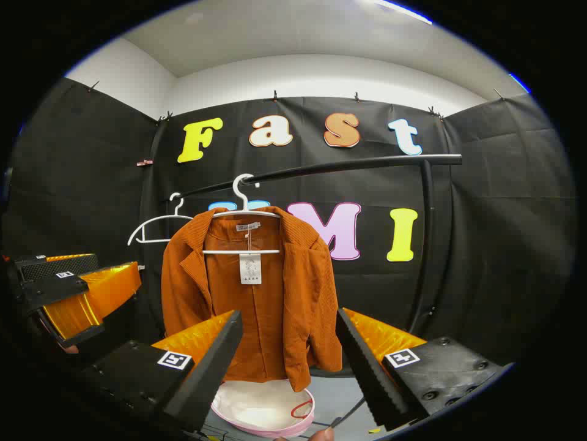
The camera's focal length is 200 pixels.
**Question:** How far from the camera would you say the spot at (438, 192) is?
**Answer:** 97.4 cm

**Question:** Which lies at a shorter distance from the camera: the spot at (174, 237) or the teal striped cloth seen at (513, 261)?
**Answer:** no teal striped cloth in this image

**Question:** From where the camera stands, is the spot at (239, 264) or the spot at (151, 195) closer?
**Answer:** the spot at (239, 264)

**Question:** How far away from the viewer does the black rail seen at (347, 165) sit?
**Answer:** 32.1 cm

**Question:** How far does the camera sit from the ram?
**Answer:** no ram visible

